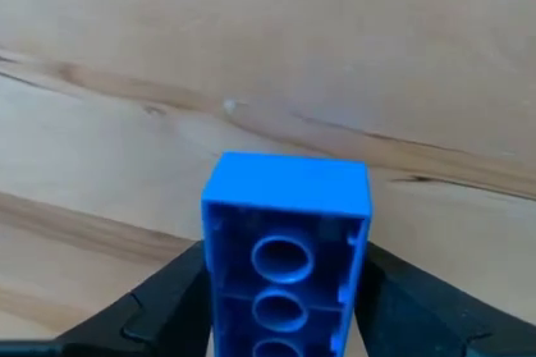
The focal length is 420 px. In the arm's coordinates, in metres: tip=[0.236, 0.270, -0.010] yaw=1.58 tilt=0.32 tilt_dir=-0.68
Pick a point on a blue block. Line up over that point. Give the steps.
Blue block: pixel (283, 278)
Spot straight below the gripper: (289, 254)
Gap right in the image ≈ 0.000 m
Gap up in the image ≈ 0.014 m (measured parallel to the ground, though from here the point appears below the landing spot)
Image right, in the arm's axes = (cos(yaw), sin(yaw)) = (cos(1.58), sin(1.58)) = (-0.009, 1.000)
Image up, in the arm's axes = (-sin(yaw), cos(yaw)) = (-1.000, -0.009)
Move = gap right × image right + gap up × image up = 0.000 × (-0.009, 1.000) + 0.014 × (-1.000, -0.009) = (-0.014, 0.000) m
New position = tip + move = (0.236, 0.270) + (-0.014, 0.000) = (0.222, 0.270) m
Length of the move = √((-0.014)² + 0.000²) = 0.014 m
Lined up already (within 0.02 m)? 0.014 < 0.02, so yes
